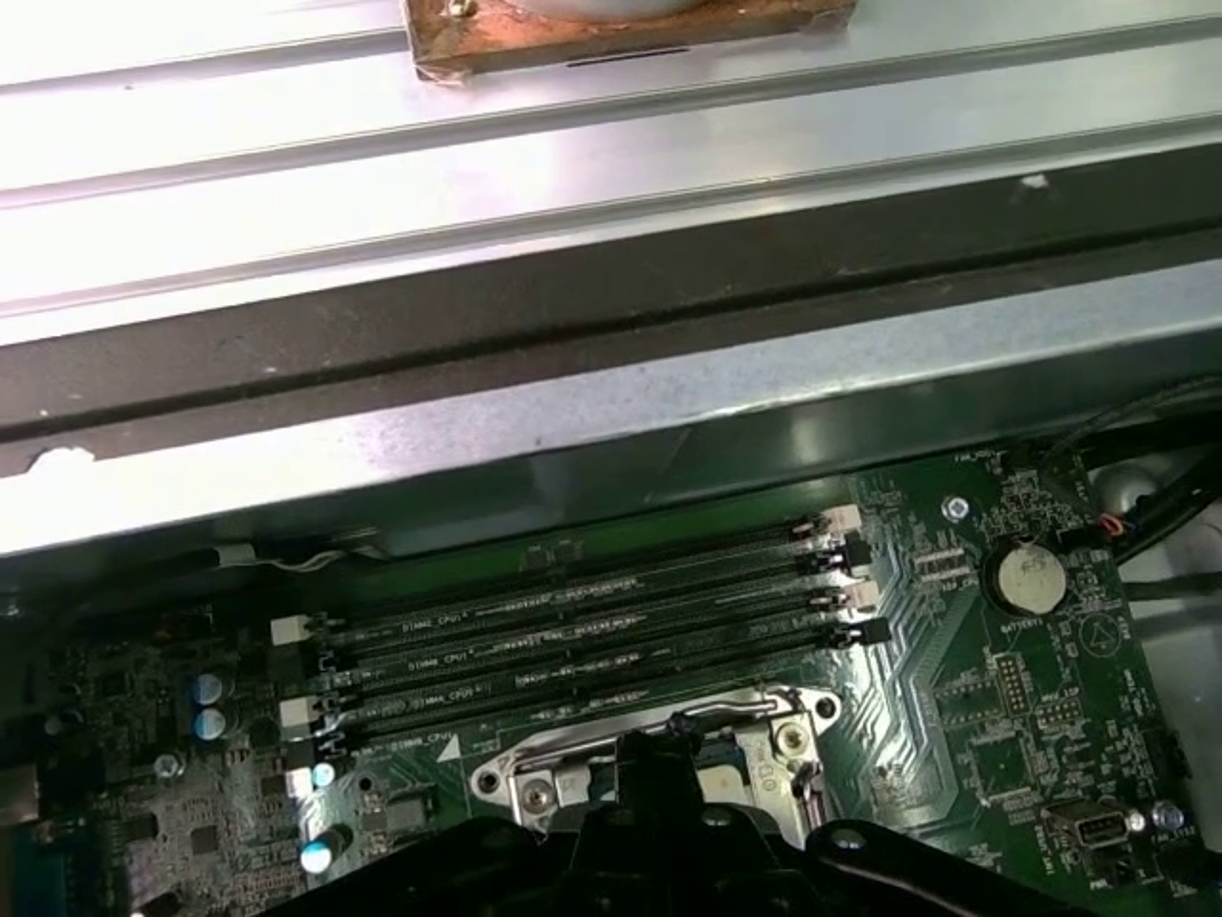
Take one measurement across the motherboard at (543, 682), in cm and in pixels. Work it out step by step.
Real size ~ 30.9 cm
Opposite edges: (51, 685), (1149, 680)
Size in the image = sqrt((1149 - 51)**2 + (685 - 680)**2) = 1098 px
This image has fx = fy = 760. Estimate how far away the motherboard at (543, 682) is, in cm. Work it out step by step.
Distance = focal length * real size / size in the image = 760 * 30.9 / 1098 = 21.4 cm
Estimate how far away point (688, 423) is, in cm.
7.0
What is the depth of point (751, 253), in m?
0.07
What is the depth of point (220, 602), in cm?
21.0
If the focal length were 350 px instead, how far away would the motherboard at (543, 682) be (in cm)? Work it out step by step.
Distance = focal length * real size / size in the image = 350 * 30.9 / 1098 = 9.8 cm
